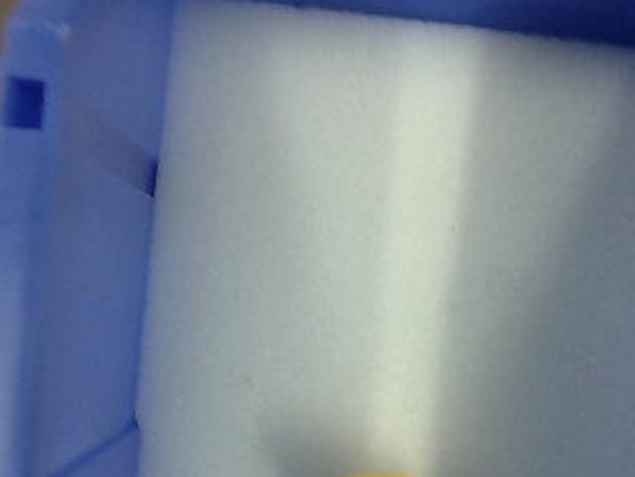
the surface at (111,21) z-depth (mm): 238
lens-to-surface at (292,475) distance (mm): 303
camera proximity the surface at (196,68) vs the surface at (17,332): surface at (17,332)
the surface at (111,21) → the surface at (196,68) length (mm): 74
depth reading for the surface at (140,190) (mm): 286
